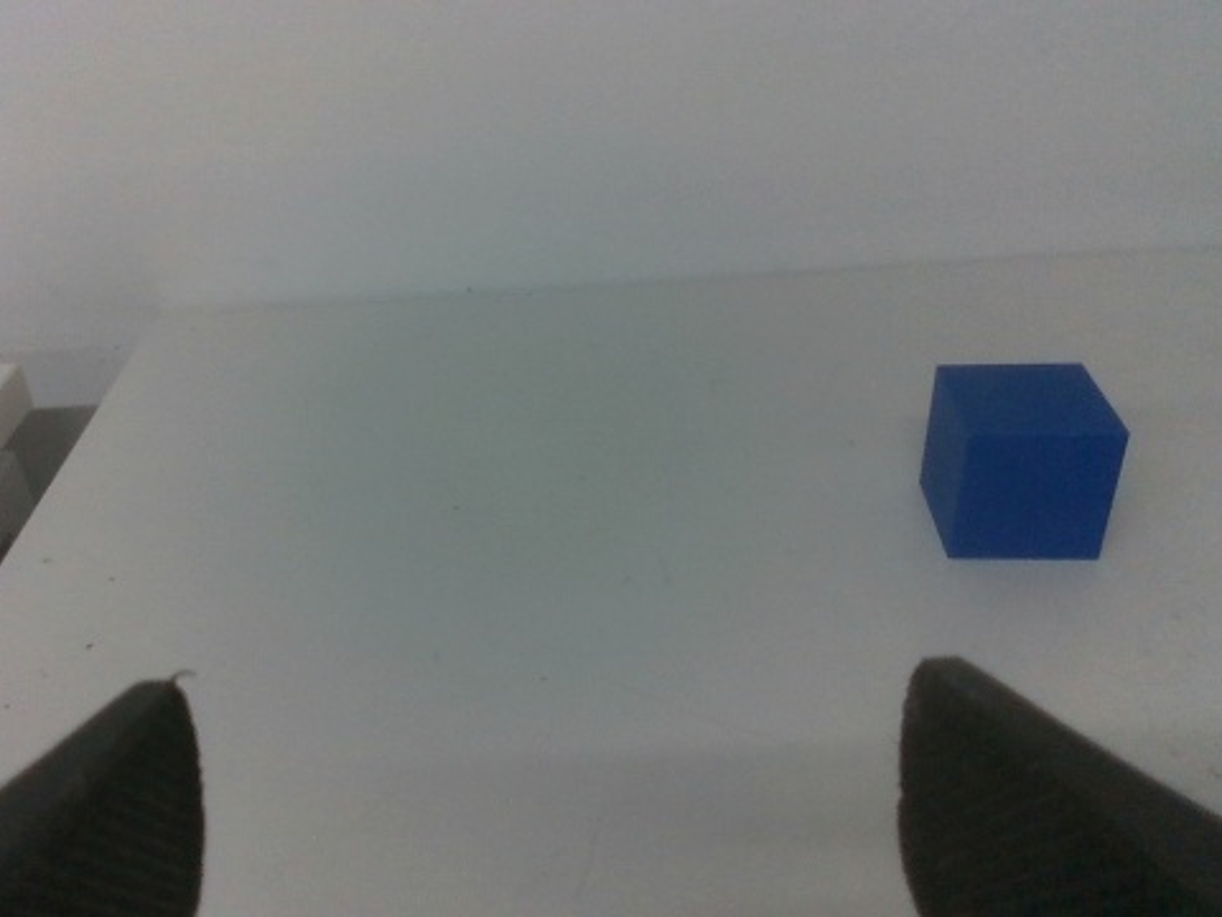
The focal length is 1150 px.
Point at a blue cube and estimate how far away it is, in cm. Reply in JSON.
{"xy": [1029, 434], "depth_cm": 38.1}
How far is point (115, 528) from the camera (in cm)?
46.7
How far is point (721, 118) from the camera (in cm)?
58.8
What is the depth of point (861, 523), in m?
0.431
